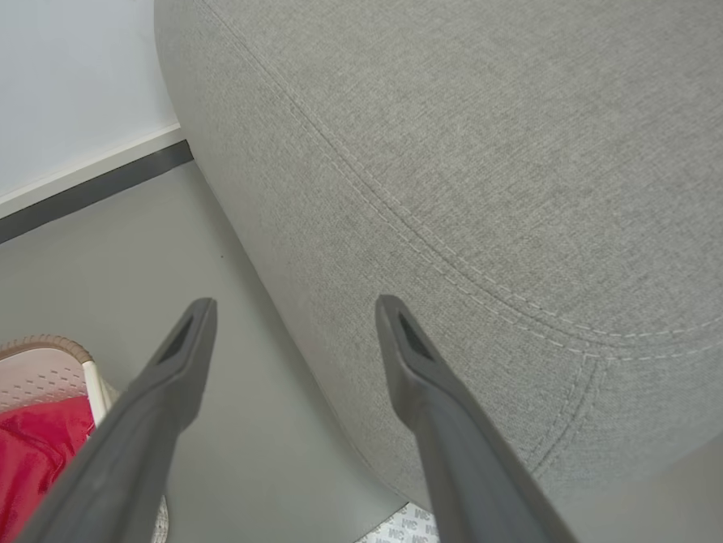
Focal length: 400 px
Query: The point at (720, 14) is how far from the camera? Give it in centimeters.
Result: 18.4 centimeters
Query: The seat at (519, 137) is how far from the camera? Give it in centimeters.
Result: 17.2 centimeters
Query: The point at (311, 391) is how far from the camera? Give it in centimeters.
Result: 45.0 centimeters
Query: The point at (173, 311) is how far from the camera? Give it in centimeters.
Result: 50.1 centimeters
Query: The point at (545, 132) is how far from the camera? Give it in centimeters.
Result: 17.1 centimeters
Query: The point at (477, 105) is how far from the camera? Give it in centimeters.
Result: 18.2 centimeters
